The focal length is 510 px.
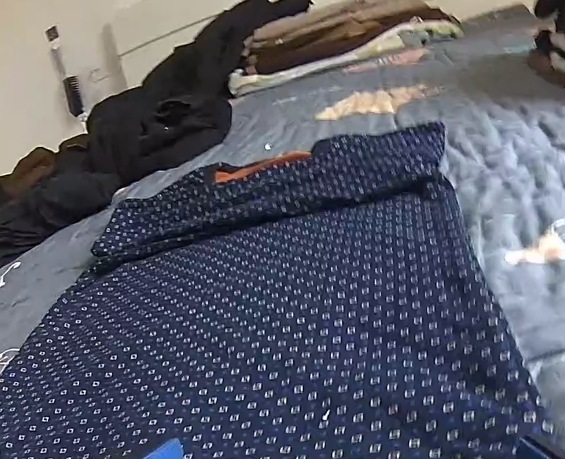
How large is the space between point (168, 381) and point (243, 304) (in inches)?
3.65

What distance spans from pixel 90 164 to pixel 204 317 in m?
0.70

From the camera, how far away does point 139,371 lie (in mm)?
357

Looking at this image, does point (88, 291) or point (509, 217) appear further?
point (88, 291)

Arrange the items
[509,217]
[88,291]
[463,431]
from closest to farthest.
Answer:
[463,431], [509,217], [88,291]

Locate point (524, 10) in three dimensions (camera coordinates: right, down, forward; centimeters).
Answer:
(84.8, -85.1, 162.3)

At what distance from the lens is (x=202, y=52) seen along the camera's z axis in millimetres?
1551

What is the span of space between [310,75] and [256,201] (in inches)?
39.94

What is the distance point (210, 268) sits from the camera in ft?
1.58

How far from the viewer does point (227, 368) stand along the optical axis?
0.32 metres

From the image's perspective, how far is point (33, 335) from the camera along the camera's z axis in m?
0.48

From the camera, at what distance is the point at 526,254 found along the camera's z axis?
0.34 metres

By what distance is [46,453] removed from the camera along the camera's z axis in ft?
1.00

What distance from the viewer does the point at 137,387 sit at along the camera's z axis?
338 mm

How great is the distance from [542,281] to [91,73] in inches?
88.60

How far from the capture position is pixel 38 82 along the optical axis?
7.229 ft

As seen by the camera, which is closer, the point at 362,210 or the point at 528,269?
the point at 528,269

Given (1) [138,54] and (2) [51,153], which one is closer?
(2) [51,153]

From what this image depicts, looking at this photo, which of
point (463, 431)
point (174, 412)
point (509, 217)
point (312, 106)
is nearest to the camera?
point (463, 431)

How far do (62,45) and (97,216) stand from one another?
5.543 ft

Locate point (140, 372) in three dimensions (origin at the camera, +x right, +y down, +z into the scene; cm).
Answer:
(-10.6, 10.1, 35.6)

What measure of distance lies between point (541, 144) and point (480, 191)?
12.3 centimetres

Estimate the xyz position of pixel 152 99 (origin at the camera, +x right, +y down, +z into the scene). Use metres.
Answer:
(-0.445, -0.450, 1.664)
